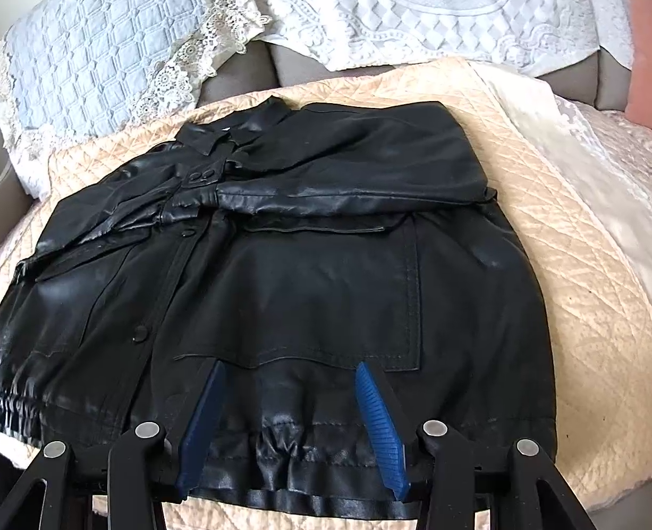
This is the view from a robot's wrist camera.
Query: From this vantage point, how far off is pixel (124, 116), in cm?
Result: About 50.6 cm
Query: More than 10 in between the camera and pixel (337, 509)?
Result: No
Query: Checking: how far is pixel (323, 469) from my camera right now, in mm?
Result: About 142 mm
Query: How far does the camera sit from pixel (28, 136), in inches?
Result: About 19.7 in
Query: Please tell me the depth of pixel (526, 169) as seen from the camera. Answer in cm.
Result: About 29.5 cm
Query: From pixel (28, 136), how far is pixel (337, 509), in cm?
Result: About 92.2 cm
